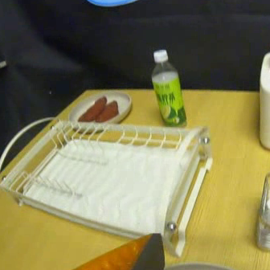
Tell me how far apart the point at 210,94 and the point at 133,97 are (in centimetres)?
24.6

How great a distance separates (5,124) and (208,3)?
92.6 cm

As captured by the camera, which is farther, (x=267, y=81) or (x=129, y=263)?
(x=267, y=81)

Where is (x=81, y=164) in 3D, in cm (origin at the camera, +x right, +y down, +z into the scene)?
(-12.7, 7.5, 60.3)

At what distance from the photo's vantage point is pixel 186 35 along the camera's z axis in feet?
2.403

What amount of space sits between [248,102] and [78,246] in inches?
22.71

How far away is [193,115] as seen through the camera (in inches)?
26.39

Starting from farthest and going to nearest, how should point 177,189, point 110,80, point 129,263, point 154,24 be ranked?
point 110,80, point 154,24, point 177,189, point 129,263

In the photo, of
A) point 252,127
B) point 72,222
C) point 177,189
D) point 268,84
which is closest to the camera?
point 177,189

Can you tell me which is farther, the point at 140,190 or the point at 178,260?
the point at 140,190

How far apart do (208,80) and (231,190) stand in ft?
1.616

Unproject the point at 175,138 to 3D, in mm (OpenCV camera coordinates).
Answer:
(88, 9, 572)

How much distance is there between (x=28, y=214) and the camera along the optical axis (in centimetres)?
53.4

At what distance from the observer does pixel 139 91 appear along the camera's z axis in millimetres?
863

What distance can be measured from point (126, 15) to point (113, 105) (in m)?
0.325

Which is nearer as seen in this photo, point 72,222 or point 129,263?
point 129,263

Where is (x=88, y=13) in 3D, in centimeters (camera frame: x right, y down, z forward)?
(-19.2, -45.5, 80.6)

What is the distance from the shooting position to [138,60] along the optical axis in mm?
854

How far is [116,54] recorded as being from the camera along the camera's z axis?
2.862ft

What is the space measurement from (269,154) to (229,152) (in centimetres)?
8.4

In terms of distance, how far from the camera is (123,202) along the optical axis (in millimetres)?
475

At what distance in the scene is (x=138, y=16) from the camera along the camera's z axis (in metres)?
0.750

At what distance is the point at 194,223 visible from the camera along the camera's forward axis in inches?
15.79
